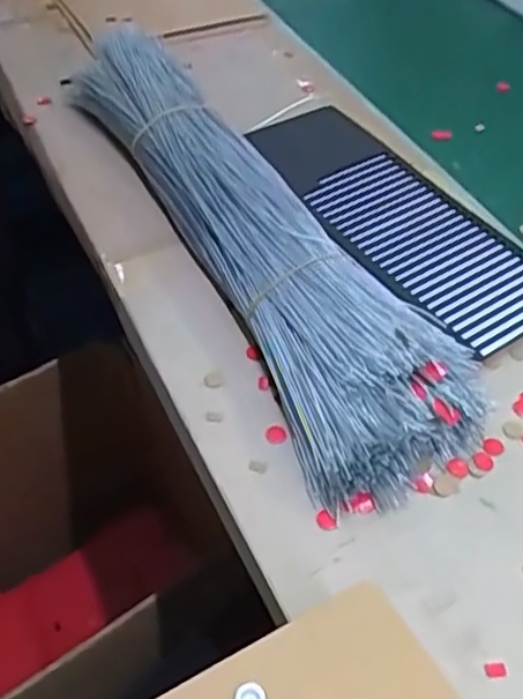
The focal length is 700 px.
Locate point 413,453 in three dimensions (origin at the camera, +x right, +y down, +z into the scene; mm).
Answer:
(100, 68, 455)

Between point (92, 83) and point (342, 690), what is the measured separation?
0.614m

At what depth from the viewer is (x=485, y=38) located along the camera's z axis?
1.199 m

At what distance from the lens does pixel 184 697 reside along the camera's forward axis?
0.291 meters

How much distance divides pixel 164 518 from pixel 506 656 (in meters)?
0.804

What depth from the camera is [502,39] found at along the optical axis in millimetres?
1195

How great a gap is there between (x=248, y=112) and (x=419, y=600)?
25.48 inches

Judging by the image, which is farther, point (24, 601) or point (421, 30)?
point (421, 30)

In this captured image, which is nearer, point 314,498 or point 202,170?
point 314,498

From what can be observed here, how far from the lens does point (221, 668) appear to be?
30.1cm

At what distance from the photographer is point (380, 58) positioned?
4.177 ft

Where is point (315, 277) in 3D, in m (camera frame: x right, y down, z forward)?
(0.038, -0.050, 0.494)

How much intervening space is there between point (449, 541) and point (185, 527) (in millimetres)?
769

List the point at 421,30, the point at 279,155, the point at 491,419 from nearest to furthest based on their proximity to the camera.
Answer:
the point at 491,419 → the point at 279,155 → the point at 421,30

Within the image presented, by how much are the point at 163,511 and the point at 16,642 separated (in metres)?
0.298

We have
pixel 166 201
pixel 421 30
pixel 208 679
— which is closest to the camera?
pixel 208 679

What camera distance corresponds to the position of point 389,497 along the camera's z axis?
439 mm

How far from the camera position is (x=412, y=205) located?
65.8 cm

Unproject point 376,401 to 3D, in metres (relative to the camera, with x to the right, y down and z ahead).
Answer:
(0.074, 0.033, 0.443)

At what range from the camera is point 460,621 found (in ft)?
1.298

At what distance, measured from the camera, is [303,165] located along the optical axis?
2.432 feet

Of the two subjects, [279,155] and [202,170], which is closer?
[202,170]

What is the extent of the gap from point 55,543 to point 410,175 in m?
0.789
